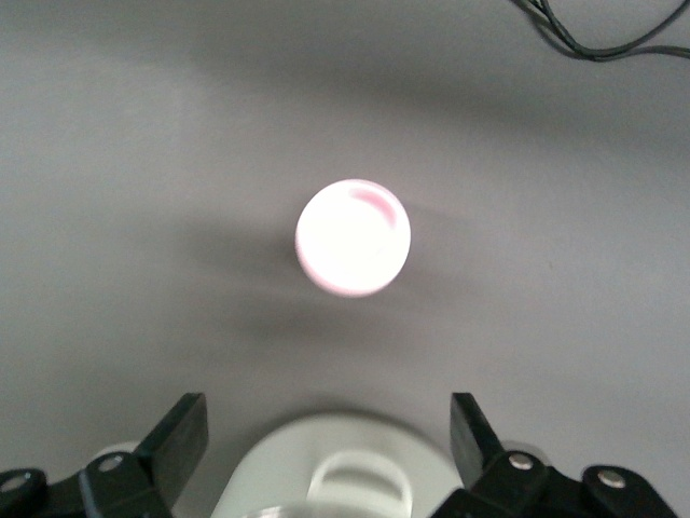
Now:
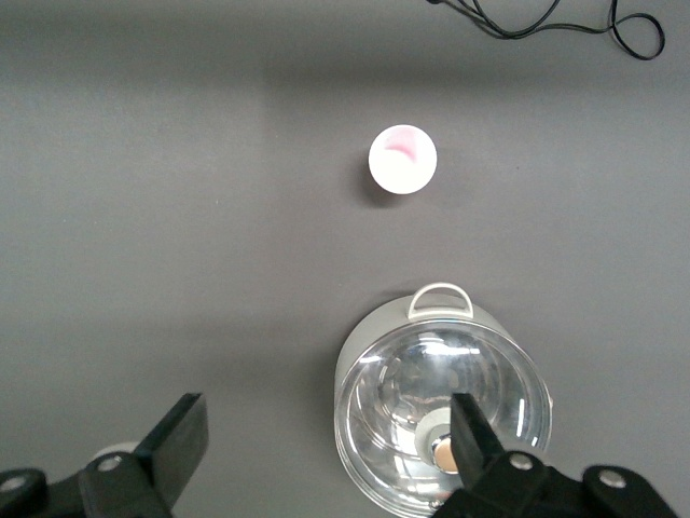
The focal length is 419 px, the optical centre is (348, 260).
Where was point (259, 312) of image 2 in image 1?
[148, 381]
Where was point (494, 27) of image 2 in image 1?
[563, 36]
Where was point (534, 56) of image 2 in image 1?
[618, 95]
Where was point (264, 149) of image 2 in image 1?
[181, 164]
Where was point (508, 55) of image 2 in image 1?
[575, 86]
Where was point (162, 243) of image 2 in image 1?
[33, 264]
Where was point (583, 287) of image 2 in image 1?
[610, 453]
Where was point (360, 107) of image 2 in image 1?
[328, 127]
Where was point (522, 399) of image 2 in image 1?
out of view
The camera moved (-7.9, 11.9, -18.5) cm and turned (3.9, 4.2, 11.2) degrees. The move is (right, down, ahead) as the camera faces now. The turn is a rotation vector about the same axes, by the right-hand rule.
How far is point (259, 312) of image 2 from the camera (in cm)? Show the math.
Match in image 1: (148, 381)
Lens distortion: small
Without the rotation = (148, 381) rotated by (-3.9, -4.2, -11.2) degrees = (136, 460)
Disparity in y = 460 − 312 = 148 px
Pixels from centre = 460 − 260 = 200 px
Depth = (focal length × move down − pixels from centre × move ahead) ÷ disparity = (419 × 11.9 − 200 × (-18.5)) ÷ 148 = (4986.1 − (-3700)) ÷ 148 = 8686.1 ÷ 148 = 58.7 cm
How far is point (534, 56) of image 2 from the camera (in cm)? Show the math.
Match in image 1: (618, 95)
Lens distortion: small
Without the rotation = (618, 95) rotated by (-3.9, -4.2, -11.2) degrees = (539, 90)
Disparity in y = 90 − 56 = 34 px
Pixels from centre = 90 − 260 = -170 px
Depth = (focal length × move down − pixels from centre × move ahead) ÷ disparity = (419 × 11.9 − (-170) × (-18.5)) ÷ 34 = (4986.1 − 3145) ÷ 34 = 1841.1 ÷ 34 = 54.1 cm
